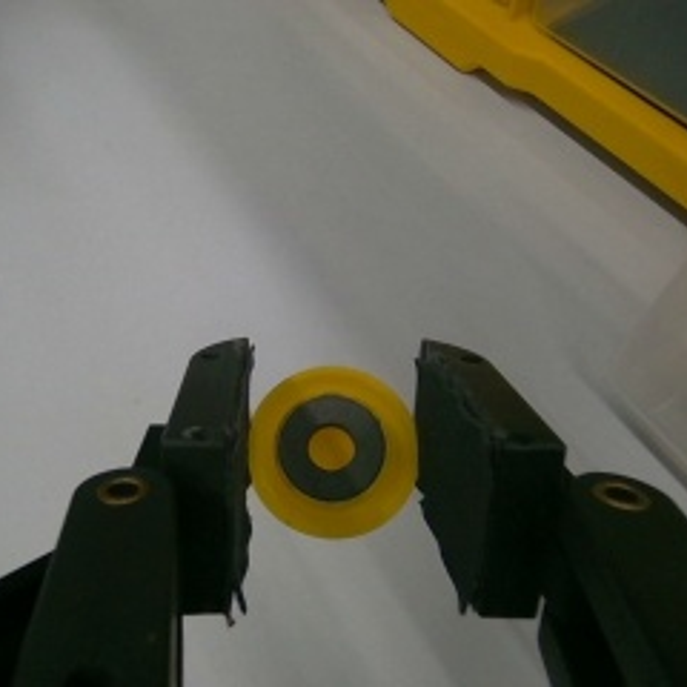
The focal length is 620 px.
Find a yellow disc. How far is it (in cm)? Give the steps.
Location: (353, 516)
Edge pixels: (333, 367), (333, 536)
Apparent size = 536 - 367 = 169 px
Real size ≈ 2.4 cm
Distance = focal length × real size / apparent size = 620 × 2.4 / 169 = 8.8 cm
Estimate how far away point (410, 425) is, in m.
0.089
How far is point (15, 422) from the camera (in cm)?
19.0
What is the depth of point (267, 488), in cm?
8.7
